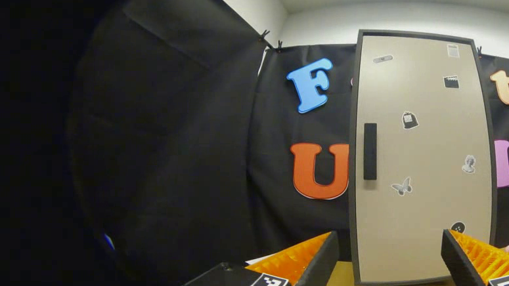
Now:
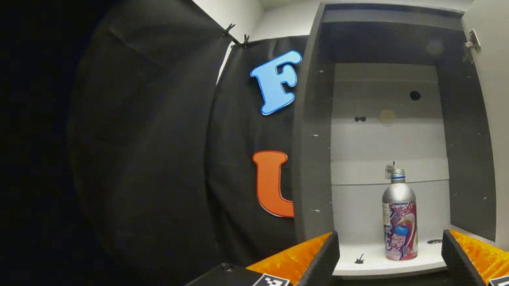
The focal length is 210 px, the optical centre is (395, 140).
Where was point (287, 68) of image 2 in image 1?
[320, 73]
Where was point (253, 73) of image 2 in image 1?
[289, 76]
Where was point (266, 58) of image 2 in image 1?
[301, 63]
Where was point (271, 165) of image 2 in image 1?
[307, 155]
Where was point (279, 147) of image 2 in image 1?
[315, 140]
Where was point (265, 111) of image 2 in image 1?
[301, 110]
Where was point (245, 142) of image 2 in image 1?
[284, 135]
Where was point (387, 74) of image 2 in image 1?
hidden
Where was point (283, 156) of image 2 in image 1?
[318, 147]
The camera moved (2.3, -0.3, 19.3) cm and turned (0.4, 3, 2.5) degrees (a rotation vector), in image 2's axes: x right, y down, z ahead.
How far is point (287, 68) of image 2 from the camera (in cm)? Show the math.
Same point in image 1: (320, 73)
Lens distortion: too large to triangulate
Estimated depth ≈ 84.4 cm
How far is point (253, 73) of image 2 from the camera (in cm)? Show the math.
Same point in image 1: (289, 76)
Lens distortion: too large to triangulate
Estimated depth ≈ 78.5 cm
